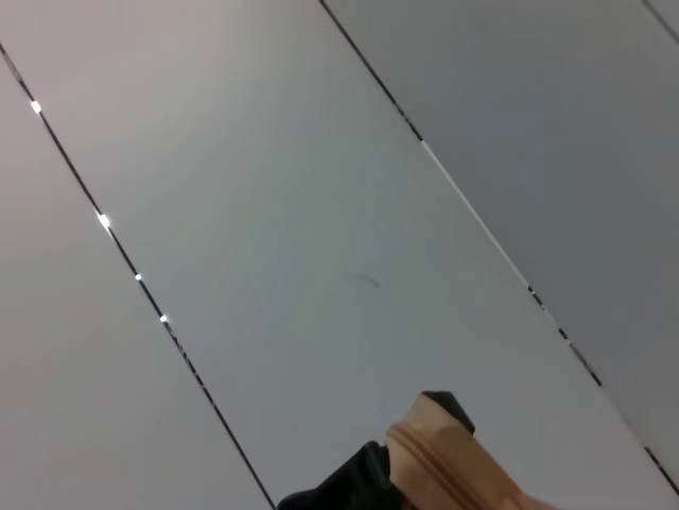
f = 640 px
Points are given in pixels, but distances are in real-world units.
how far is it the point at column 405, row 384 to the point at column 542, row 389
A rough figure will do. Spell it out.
One hundred sixty-six millimetres
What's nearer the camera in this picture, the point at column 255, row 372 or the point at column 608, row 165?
The point at column 608, row 165
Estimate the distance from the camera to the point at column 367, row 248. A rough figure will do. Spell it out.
Eight hundred eleven millimetres
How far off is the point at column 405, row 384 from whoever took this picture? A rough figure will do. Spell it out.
Seven hundred seventy millimetres
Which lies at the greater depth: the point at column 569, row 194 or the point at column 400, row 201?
The point at column 400, row 201
